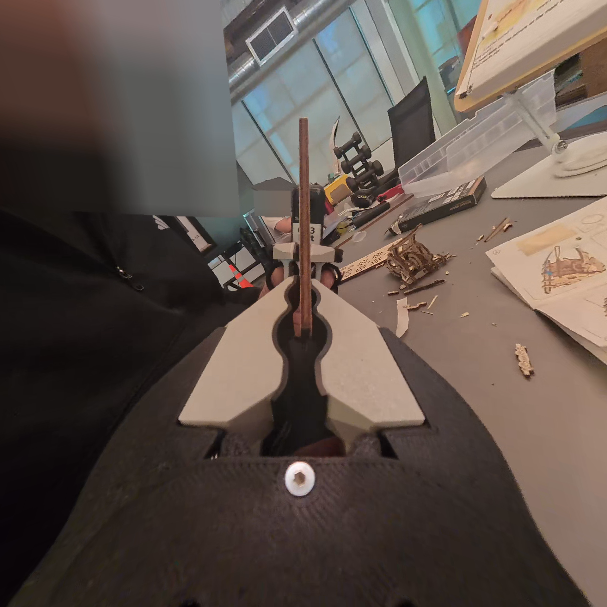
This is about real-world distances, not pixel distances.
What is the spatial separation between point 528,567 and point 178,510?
5.8 centimetres

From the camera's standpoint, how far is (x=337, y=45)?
4293 mm

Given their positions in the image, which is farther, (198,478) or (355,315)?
(355,315)

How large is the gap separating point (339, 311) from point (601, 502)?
0.162 m

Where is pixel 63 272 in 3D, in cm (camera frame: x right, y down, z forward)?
(-17.4, -2.3, 18.4)

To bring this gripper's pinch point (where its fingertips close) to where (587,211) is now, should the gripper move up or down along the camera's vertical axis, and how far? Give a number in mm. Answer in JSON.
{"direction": "up", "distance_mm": 75}

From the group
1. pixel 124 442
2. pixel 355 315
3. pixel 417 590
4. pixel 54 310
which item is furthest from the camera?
pixel 54 310

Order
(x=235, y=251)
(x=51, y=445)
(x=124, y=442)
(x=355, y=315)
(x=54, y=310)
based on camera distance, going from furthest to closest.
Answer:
(x=235, y=251) → (x=54, y=310) → (x=51, y=445) → (x=355, y=315) → (x=124, y=442)

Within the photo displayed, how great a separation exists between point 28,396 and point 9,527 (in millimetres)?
62

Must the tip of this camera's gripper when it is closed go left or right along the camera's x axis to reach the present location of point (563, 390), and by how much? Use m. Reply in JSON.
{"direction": "right", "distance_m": 0.173}

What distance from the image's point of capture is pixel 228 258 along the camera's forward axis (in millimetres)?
4001

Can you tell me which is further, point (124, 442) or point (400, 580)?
point (124, 442)

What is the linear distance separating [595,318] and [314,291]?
0.673 feet

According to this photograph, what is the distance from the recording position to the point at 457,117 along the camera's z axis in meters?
4.374

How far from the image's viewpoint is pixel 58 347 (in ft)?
0.530

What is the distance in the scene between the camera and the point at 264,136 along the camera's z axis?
4.763 meters

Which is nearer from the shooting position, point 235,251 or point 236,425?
point 236,425

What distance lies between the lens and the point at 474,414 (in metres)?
0.066

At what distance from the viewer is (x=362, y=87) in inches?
178.17

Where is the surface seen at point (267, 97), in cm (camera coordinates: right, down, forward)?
(-64.6, -366.9, 454.3)

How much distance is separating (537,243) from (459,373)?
0.163 metres

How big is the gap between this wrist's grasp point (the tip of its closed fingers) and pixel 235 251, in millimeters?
4062

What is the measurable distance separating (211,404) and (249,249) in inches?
100.94

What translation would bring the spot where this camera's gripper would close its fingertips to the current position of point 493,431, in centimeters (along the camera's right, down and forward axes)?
(13.0, 10.3, 2.3)

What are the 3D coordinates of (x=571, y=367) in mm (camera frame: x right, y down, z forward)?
(187, 45, 178)

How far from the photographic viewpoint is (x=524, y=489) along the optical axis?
0.144m

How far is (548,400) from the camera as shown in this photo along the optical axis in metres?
0.170
